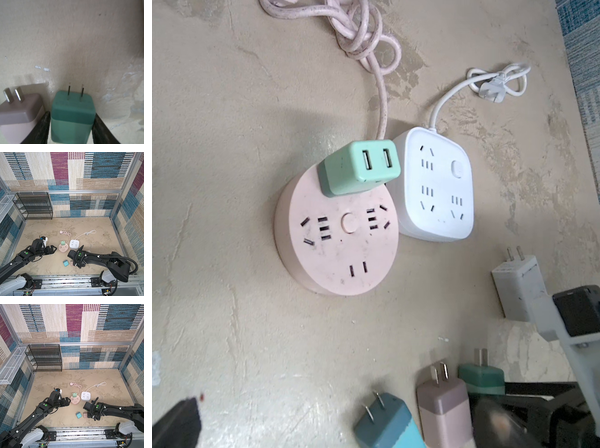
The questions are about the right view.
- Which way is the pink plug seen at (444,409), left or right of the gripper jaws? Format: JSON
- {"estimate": "right"}
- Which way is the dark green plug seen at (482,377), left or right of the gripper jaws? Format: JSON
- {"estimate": "right"}
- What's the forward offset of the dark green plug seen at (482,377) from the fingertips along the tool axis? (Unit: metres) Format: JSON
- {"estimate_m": 0.126}
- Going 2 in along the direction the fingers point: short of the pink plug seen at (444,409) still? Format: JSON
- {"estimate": true}
